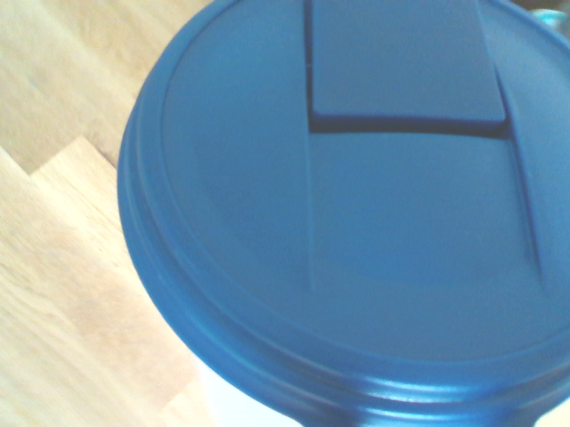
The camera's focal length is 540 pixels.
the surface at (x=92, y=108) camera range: 42.0cm
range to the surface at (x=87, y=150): 41.7cm
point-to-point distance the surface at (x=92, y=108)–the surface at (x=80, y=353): 18.6cm
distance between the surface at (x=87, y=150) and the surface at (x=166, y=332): 15.2cm
